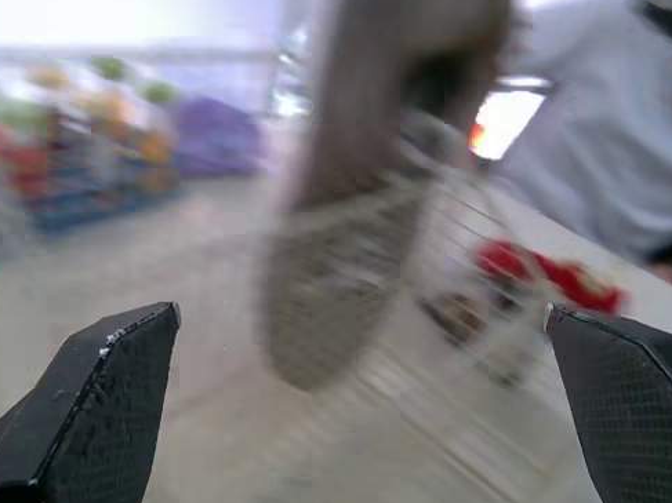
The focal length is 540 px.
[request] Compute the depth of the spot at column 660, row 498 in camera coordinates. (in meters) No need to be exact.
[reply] Its depth is about 0.07 meters.
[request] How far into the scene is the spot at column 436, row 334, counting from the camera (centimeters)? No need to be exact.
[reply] That's 49 centimeters.
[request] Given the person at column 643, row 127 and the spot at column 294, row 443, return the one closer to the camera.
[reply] The spot at column 294, row 443 is in front.
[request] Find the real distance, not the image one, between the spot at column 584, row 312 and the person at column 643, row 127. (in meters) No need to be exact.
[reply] Around 0.94 meters, point to point.
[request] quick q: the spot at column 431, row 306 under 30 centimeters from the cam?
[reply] no
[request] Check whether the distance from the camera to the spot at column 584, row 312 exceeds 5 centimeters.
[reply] yes
